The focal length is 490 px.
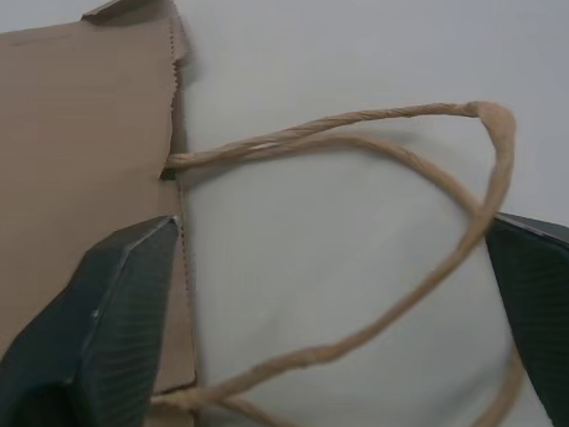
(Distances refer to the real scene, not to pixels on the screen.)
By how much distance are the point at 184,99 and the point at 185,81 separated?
0.010 meters

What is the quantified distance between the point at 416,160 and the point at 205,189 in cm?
6.2

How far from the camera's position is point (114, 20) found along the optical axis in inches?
7.75

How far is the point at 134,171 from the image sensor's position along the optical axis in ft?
0.488

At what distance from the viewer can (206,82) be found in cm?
17.2

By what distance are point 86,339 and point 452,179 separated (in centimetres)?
9.6

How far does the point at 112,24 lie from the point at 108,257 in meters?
0.156

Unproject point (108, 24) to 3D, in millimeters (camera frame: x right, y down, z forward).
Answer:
(-72, -78, 197)

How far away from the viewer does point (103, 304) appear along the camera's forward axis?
6.4 cm

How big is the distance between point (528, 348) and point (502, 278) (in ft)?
0.047

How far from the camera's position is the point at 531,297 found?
0.271ft

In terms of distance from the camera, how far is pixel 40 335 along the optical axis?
0.061 m

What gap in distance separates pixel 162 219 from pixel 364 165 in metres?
0.065

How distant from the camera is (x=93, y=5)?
0.225 m

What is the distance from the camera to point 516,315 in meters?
0.088

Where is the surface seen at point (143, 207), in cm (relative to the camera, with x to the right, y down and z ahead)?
(-4.1, -0.2, 14.2)

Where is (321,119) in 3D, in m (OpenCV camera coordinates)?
(0.011, -0.028, 0.144)

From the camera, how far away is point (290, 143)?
5.80 inches
